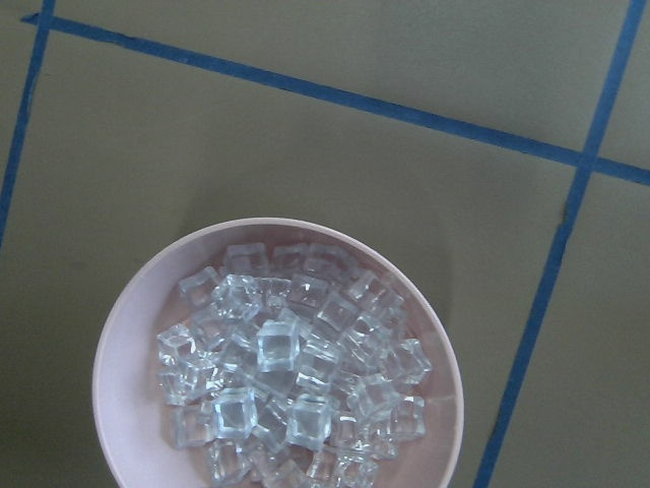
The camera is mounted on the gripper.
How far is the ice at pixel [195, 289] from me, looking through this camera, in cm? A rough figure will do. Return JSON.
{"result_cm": 30}
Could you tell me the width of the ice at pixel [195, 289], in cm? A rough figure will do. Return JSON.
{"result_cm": 3}
